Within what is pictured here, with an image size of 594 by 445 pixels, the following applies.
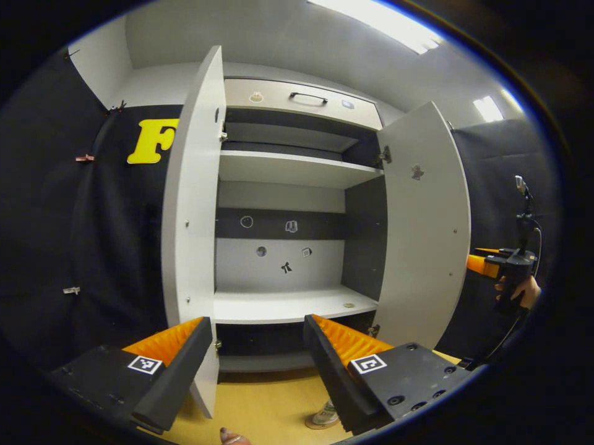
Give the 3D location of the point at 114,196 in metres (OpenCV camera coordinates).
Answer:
(-0.819, -0.144, 0.613)

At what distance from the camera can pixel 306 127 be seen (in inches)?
22.62

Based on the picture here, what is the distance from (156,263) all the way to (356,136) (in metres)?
1.01

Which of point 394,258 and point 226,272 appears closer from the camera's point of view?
point 394,258

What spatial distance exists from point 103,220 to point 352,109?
1.15 meters

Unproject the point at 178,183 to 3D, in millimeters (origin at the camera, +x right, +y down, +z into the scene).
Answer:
(-103, -40, 149)

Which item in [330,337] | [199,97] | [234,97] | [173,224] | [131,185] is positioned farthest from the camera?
[131,185]

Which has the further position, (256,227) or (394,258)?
(256,227)

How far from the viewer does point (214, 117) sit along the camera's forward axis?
27.7 centimetres

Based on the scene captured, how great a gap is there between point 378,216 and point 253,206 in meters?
0.44

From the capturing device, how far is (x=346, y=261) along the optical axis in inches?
30.50

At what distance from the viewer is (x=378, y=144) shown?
0.57 metres

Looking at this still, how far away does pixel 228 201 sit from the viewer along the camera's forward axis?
0.68m

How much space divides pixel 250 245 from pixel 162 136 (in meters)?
0.75

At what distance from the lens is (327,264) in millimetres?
779

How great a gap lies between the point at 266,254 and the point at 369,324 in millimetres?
462

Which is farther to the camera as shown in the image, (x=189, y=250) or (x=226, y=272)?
(x=226, y=272)

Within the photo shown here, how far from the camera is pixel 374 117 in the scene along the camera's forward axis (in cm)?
55.2

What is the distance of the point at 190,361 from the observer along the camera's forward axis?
0.08 m

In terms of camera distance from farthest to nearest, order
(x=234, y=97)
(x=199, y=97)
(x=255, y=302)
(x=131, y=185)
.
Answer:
(x=131, y=185)
(x=255, y=302)
(x=234, y=97)
(x=199, y=97)

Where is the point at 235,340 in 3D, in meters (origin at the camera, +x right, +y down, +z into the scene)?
(-0.198, 0.488, 0.569)

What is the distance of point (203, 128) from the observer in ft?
0.70

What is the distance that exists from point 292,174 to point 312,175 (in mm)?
66
